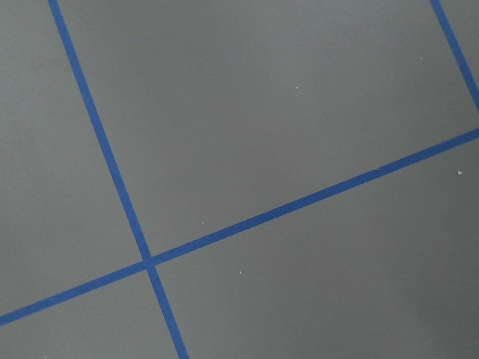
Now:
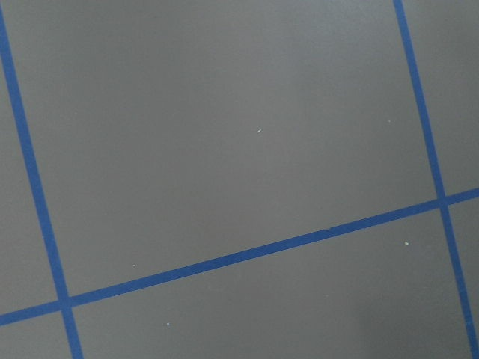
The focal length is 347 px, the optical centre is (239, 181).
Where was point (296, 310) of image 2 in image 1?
[358, 248]
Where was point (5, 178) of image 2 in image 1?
[87, 160]
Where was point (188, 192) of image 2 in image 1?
[241, 151]
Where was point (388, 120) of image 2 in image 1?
[421, 58]
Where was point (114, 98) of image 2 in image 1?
[166, 79]
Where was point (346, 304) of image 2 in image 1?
[407, 238]
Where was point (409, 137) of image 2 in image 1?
[445, 70]
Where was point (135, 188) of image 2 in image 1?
[195, 154]
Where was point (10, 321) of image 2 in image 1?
[105, 283]
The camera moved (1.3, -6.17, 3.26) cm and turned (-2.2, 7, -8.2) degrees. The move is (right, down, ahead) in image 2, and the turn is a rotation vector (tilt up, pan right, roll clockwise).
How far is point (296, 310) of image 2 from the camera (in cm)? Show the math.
In image 1: (358, 248)
Lens distortion: small
With the camera's turn undone = (358, 248) rotated by (2.2, -7, 8.2) degrees = (302, 245)
Shift in y = 245 - 310 = -65 px
Pixels from centre = 245 - 181 = 64 px
Depth = (focal length · move down - pixels from centre · move ahead) / shift = (347 · (-6.17) - 64 · 3.26) / (-65) = (-2140.99 - 208.64) / (-65) = -2349.63 / (-65) = 36.1 cm
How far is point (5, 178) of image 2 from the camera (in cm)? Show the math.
In image 1: (87, 160)
Lens distortion: small
With the camera's turn undone = (87, 160) rotated by (2.2, -7, 8.2) degrees = (39, 119)
Shift in y = 119 - 178 = -59 px
Pixels from centre = 119 - 181 = -62 px
Depth = (focal length · move down - pixels from centre · move ahead) / shift = (347 · (-6.17) - (-62) · 3.26) / (-59) = (-2140.99 - (-202.12)) / (-59) = -1938.87 / (-59) = 32.9 cm
